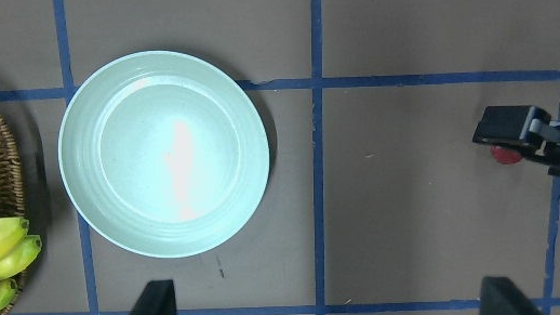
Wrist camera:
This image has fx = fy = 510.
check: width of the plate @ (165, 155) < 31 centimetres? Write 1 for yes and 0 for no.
1

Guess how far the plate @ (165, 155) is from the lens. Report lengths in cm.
49.2 centimetres.

